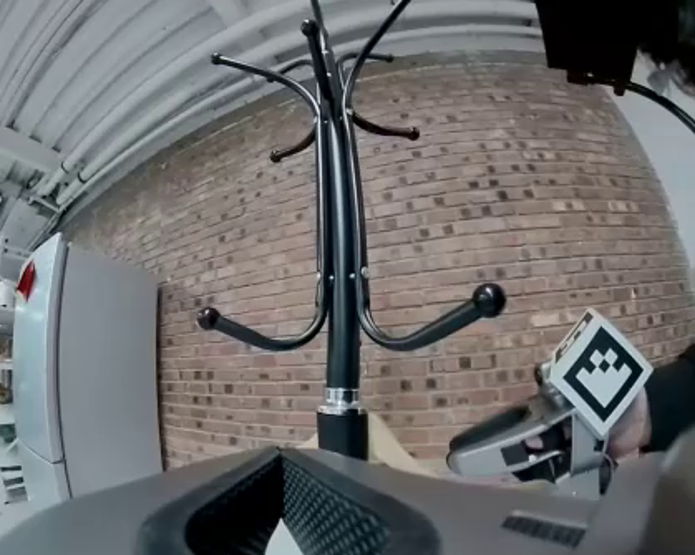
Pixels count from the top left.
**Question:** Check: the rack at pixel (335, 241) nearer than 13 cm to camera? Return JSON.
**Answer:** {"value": false}

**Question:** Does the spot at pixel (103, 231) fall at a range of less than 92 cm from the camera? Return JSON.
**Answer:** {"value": false}

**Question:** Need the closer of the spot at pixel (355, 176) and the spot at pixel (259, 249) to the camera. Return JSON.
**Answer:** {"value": "spot at pixel (355, 176)"}

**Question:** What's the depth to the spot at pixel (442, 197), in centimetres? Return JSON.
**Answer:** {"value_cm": 100}

